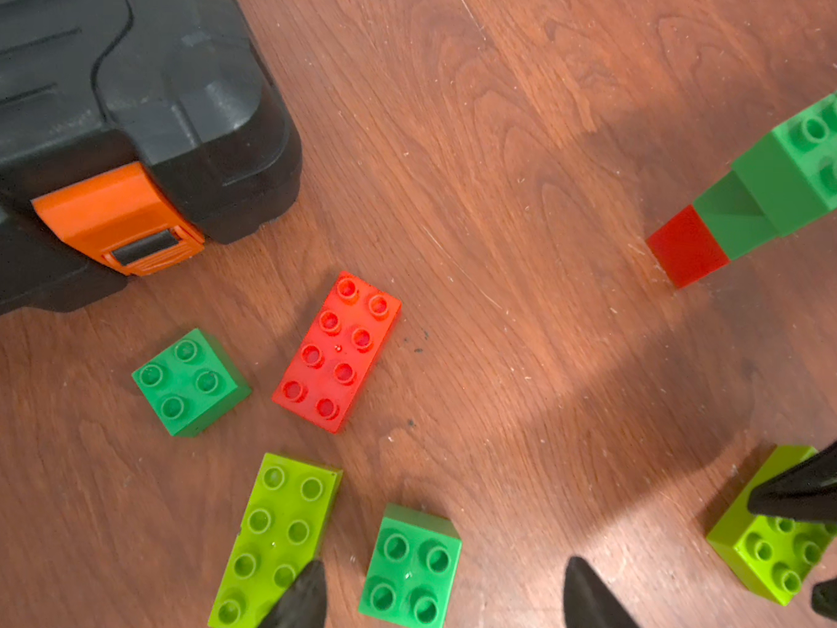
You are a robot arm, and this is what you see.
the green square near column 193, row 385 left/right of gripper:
left
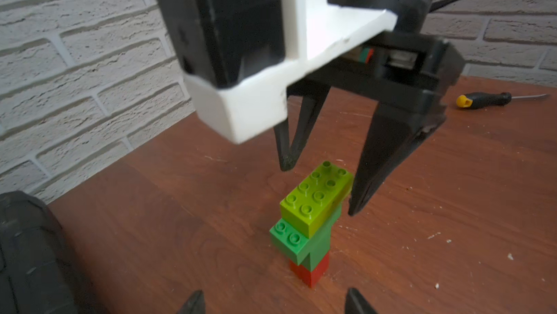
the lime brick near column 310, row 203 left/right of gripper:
right
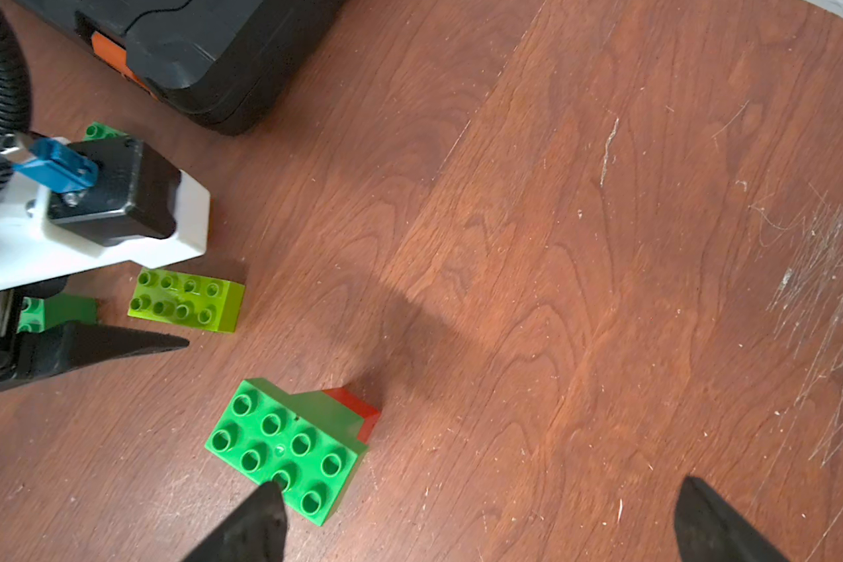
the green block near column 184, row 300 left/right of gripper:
left
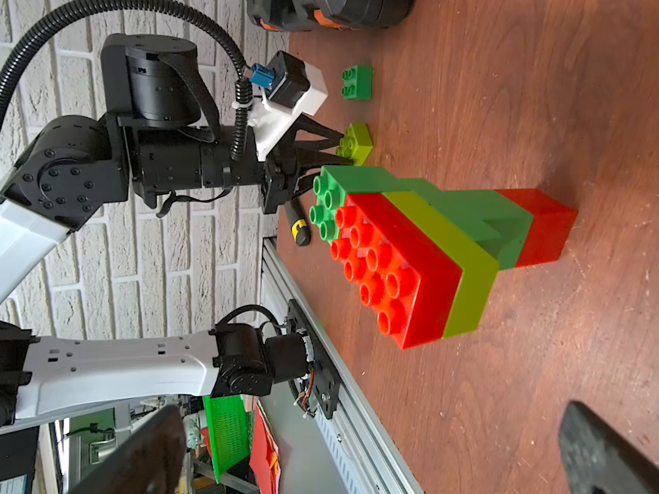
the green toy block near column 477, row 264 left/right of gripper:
right
